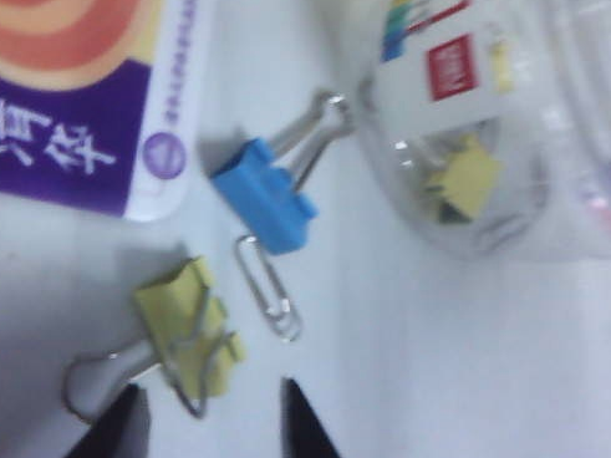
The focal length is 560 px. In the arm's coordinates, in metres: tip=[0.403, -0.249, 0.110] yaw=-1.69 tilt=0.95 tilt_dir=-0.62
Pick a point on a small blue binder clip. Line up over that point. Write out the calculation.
Small blue binder clip: at (264, 194)
Spot straight below the gripper: (149, 385)
Gap right in the picture ≈ 0.019 m
Gap up in the picture ≈ 0.042 m
Picture right, in the arm's axes = (cos(yaw), sin(yaw)) = (cos(-1.69), sin(-1.69)) = (-0.119, -0.993)
Picture up, in the arm's axes = (-sin(yaw), cos(yaw)) = (0.993, -0.119)
Move = gap right × picture right + gap up × picture up = 0.019 × (-0.119, -0.993) + 0.042 × (0.993, -0.119) = (0.039, -0.024) m
Goal = tip + move = (0.403, -0.249) + (0.039, -0.024) = (0.442, -0.273) m
Distance to move = √(0.039² + (-0.024)²) = 0.046 m
Lined up to begin with (within 0.02 m)? 0.046 ≥ 0.02, so no
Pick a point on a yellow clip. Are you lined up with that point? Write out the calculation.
Yellow clip: at (466, 183)
Spot straight below the gripper: (149, 385)
Gap right in the picture ≈ 0.071 m
Gap up in the picture ≈ 0.051 m
Picture right, in the arm's axes = (cos(yaw), sin(yaw)) = (cos(-1.69), sin(-1.69)) = (-0.119, -0.993)
Picture up, in the arm's axes = (-sin(yaw), cos(yaw)) = (0.993, -0.119)
Move = gap right × picture right + gap up × picture up = 0.071 × (-0.119, -0.993) + 0.051 × (0.993, -0.119) = (0.042, -0.077) m
Goal = tip + move = (0.403, -0.249) + (0.042, -0.077) = (0.445, -0.326) m
Distance to move = √(0.042² + (-0.077)²) = 0.088 m
Lined up (within 0.02 m)? 0.088 ≥ 0.02, so no
